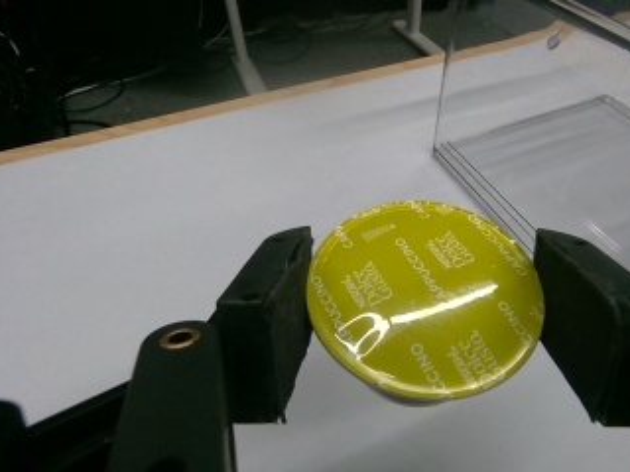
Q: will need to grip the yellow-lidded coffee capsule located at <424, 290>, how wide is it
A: 5.2 centimetres
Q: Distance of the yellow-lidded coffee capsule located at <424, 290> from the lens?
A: It's 9.6 centimetres away.
